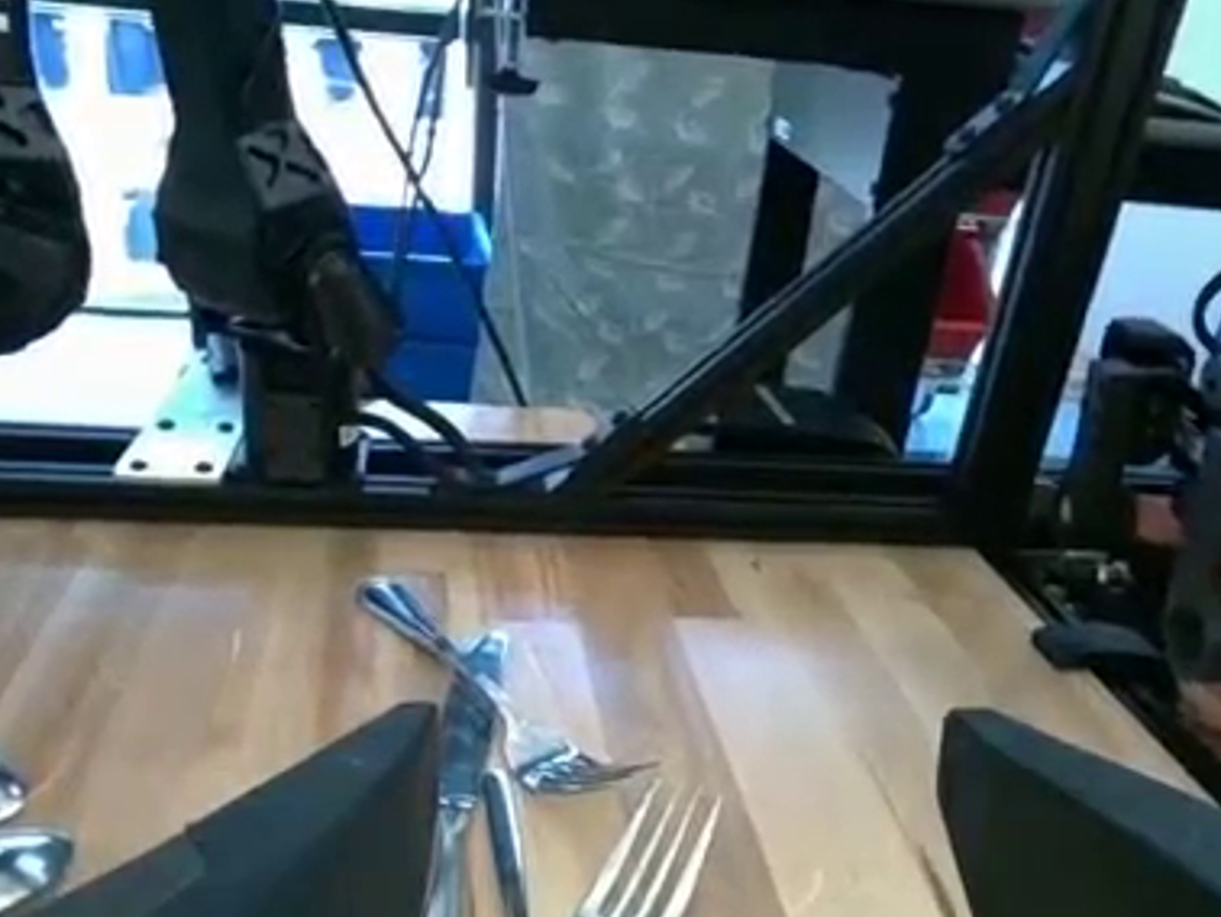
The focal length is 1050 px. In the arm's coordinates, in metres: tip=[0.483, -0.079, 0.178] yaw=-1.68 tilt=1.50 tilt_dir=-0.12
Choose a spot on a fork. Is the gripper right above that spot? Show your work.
Fork: at (628, 915)
Where the gripper would land: below the picture
Offset right in the picture ≈ 0.018 m
Offset up in the picture ≈ 0.148 m
Picture right, in the arm's axes = (cos(yaw), sin(yaw)) = (cos(-1.68), sin(-1.68)) = (-0.109, -0.994)
Picture up, in the arm's axes = (-sin(yaw), cos(yaw)) = (0.994, -0.109)
Move = offset right · picture right + offset up · picture up = 0.018 · (-0.109, -0.994) + 0.148 · (0.994, -0.109) = (0.145, -0.034) m
New position = tip + move = (0.483, -0.079) + (0.145, -0.034) = (0.628, -0.113) m
Distance to move = √(0.145² + (-0.034)²) = 0.149 m
Lined up (within 0.02 m)? 0.149 ≥ 0.02, so no
